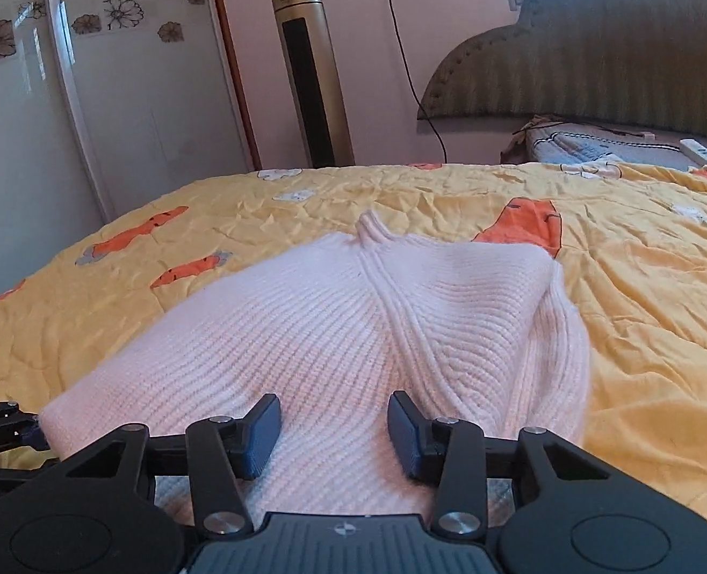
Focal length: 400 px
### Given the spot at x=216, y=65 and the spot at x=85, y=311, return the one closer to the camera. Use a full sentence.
Of the spot at x=216, y=65 and the spot at x=85, y=311, the shallower in depth is the spot at x=85, y=311.

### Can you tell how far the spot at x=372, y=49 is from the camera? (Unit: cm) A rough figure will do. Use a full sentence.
From the viewpoint of this photo, the spot at x=372, y=49 is 127cm away.

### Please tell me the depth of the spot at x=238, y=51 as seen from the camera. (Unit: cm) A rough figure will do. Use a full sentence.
The distance between the lens and the spot at x=238, y=51 is 143cm.

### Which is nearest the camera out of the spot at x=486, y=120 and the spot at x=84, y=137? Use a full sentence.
In the depth comparison of the spot at x=486, y=120 and the spot at x=84, y=137, the closer one is the spot at x=84, y=137.

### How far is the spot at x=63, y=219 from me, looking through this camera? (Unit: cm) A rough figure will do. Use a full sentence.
The spot at x=63, y=219 is at a depth of 89cm.

